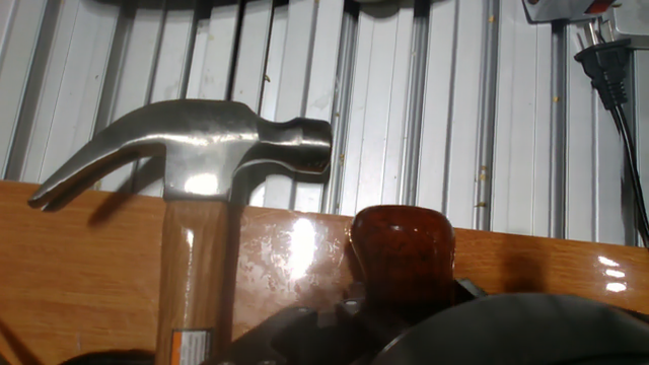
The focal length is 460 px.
In camera coordinates, the surface at x=549, y=17 has a depth of 29.3 centimetres.
The surface at x=506, y=225 is at a depth of 27.5 centimetres.
distance from the surface at x=506, y=225 to the surface at x=399, y=97 is roughly 10.1 centimetres
